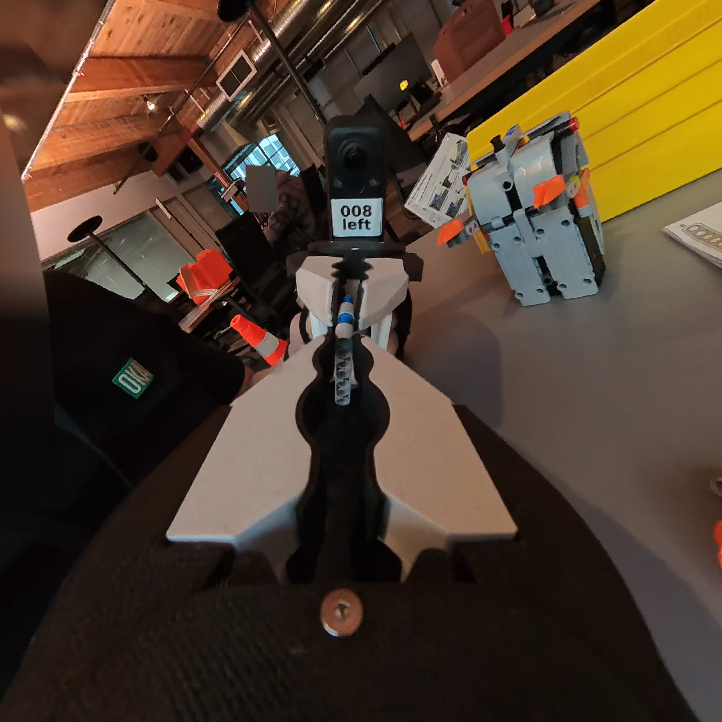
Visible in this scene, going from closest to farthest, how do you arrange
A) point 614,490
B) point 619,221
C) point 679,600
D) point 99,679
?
point 99,679, point 679,600, point 614,490, point 619,221

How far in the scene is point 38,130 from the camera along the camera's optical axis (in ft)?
9.08

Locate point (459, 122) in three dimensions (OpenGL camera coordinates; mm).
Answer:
(414, 1015, -1550)

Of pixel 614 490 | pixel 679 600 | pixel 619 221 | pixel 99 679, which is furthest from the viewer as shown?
pixel 619 221

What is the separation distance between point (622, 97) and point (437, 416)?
12.37 inches

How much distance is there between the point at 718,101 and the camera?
26.0 centimetres

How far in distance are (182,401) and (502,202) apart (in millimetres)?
331

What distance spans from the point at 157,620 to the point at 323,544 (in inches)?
7.22

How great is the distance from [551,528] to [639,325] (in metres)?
0.22

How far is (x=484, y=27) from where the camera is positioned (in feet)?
6.83

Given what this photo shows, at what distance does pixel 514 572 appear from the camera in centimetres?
5.9

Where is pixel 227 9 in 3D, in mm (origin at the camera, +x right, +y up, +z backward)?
(-822, 2140, -2170)

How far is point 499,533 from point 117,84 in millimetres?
6265

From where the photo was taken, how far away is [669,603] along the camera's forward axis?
130mm

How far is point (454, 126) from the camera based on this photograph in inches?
61.29

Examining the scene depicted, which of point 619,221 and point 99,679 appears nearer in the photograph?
point 99,679

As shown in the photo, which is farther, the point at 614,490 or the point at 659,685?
the point at 614,490

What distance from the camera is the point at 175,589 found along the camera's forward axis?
5.5 cm

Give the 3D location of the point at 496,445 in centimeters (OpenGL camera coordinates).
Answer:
(3.1, -2.0, -8.4)

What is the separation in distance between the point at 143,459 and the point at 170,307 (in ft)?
11.21

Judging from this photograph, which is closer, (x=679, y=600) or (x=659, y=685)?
(x=659, y=685)

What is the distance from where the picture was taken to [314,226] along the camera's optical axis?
3291mm

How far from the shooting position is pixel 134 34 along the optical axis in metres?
4.29
